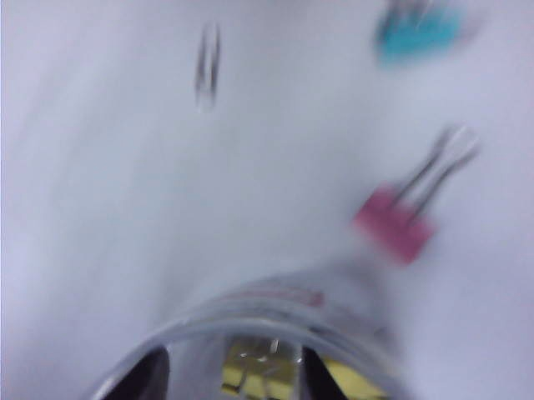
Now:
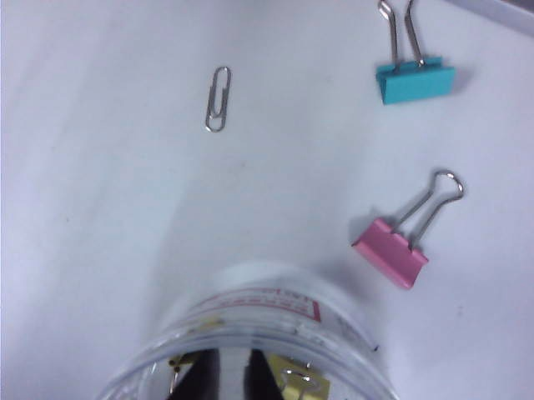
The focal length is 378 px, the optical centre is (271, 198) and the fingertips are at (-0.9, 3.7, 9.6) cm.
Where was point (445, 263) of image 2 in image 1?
[453, 233]
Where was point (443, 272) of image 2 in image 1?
[451, 243]
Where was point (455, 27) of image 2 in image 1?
out of view
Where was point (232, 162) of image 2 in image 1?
[225, 139]
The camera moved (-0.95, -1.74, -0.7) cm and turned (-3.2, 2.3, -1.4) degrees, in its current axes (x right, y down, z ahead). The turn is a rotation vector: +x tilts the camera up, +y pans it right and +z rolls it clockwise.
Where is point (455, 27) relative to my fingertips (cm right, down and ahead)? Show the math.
Match in image 1: out of view, so can't triangulate
Depth ≈ 15.5 cm
Right of the camera = (x − centre x) × depth ÷ focal length = (455 − 271) × 15.5 ÷ 378 = 7.5 cm
Down from the camera = (y − centre y) × depth ÷ focal length = (27 − 198) × 15.5 ÷ 378 = -7.0 cm
Offset = (right, down, depth) − fingertips = (7.5, -7.0, 15.5) − (-0.9, 3.7, 9.6) = (8.4, -10.7, 5.9) cm
Between the fingers? no
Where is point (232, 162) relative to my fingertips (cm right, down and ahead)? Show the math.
Match in image 1: (225, 139)
Lens distortion: small
With the camera's turn undone = (225, 139) rotated by (3.2, -2.3, 1.4) degrees = (211, 115)
Parallax in y = 115 − 162 = -47 px
Pixels from centre = 115 − 198 = -83 px
Depth = (focal length × move down − pixels from centre × move ahead) ÷ parallax = (378 × (-1.74) − (-83) × (-0.7)) ÷ (-47) = (-657.72 − 58.1) ÷ (-47) = -715.82 ÷ (-47) = 15.2 cm
Right of the camera = (x − centre x) × depth ÷ focal length = (232 − 271) × 15.2 ÷ 378 = -1.6 cm
Down from the camera = (y − centre y) × depth ÷ focal length = (162 − 198) × 15.2 ÷ 378 = -1.4 cm
Offset = (right, down, depth) − fingertips = (-1.6, -1.4, 15.2) − (-0.9, 3.7, 9.6) = (-0.7, -5.1, 5.6) cm
Between the fingers? no
